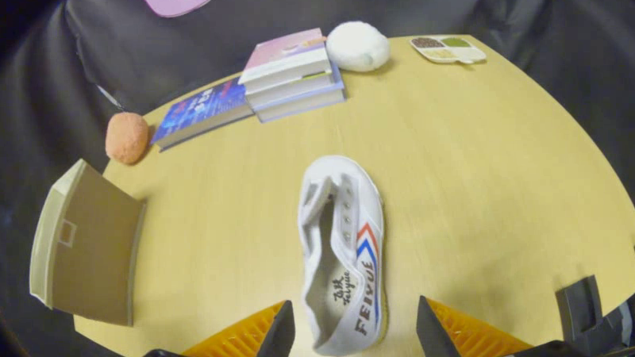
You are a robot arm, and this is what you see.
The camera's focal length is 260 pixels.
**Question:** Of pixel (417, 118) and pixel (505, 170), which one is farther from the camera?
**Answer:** pixel (417, 118)

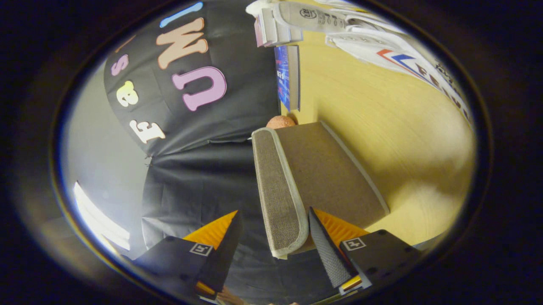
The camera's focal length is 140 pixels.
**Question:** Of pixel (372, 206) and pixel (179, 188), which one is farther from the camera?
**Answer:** pixel (179, 188)

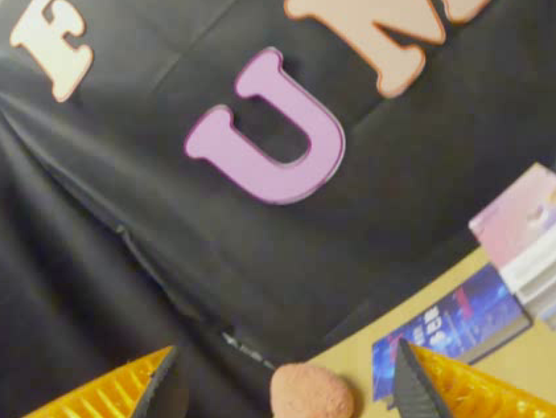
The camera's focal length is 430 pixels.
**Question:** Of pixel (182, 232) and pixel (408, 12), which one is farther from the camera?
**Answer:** pixel (182, 232)

